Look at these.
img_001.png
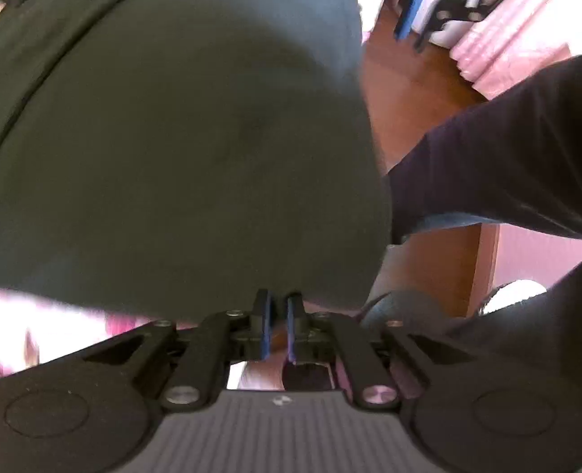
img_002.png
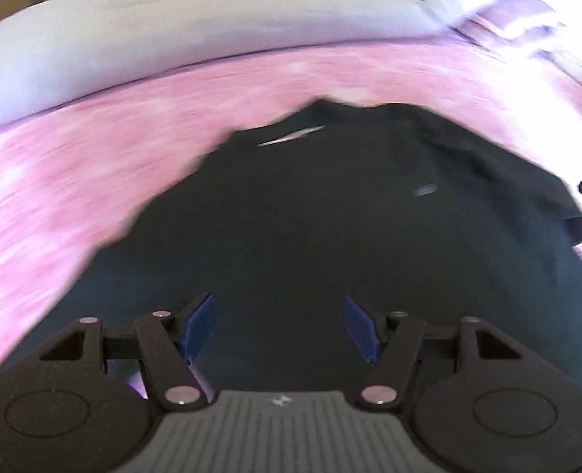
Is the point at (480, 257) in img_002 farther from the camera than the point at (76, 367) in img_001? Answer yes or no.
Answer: Yes
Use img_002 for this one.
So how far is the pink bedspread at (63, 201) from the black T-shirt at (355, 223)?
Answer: 39.7 cm
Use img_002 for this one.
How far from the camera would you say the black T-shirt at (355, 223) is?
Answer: 39.1 cm
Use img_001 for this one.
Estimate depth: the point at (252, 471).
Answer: 4.4 cm
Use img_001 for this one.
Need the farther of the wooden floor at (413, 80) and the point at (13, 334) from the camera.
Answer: The wooden floor at (413, 80)
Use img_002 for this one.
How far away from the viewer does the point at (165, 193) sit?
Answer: 40.4 cm
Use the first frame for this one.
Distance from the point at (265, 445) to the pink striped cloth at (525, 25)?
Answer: 122.4 cm
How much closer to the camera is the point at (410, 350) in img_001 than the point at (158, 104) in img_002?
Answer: 44.5 cm
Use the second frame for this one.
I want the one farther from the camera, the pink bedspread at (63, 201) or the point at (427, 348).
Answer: The pink bedspread at (63, 201)
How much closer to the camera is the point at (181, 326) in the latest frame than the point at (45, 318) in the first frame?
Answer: 8.8 cm
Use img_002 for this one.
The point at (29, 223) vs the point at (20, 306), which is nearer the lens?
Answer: The point at (20, 306)
